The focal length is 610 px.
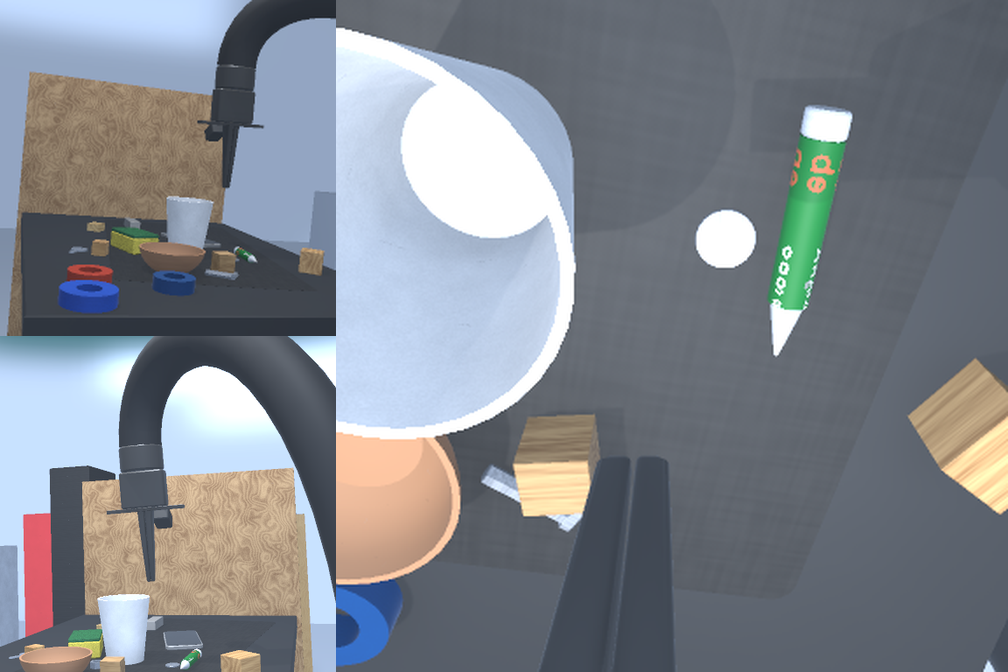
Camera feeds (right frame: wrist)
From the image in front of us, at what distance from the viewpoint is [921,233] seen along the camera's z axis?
9.35 inches

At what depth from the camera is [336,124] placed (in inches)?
6.81

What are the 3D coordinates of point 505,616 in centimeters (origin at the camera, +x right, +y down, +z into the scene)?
(-9.0, 15.2, 33.3)

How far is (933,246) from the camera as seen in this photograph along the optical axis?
0.787 feet

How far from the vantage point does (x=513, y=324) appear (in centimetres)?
17.1

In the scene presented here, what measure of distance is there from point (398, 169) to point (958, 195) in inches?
8.05

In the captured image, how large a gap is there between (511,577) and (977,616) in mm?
259

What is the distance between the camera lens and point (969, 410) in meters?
0.249

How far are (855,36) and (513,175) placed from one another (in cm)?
12.7

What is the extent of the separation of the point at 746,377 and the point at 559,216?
158 millimetres

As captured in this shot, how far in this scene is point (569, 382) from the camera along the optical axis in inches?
10.45

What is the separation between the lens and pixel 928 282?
24.7 cm

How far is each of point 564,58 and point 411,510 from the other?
20.3 cm

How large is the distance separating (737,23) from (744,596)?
0.905ft

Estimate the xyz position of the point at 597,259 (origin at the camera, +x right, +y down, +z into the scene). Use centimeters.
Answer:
(-2.9, -3.0, 24.0)

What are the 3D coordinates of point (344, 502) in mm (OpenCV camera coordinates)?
(-149, 76, 282)

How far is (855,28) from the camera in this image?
20.4 cm

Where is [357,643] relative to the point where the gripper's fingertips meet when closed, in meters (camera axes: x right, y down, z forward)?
(-0.151, 0.130, 0.195)

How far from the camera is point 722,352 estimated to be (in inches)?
10.25
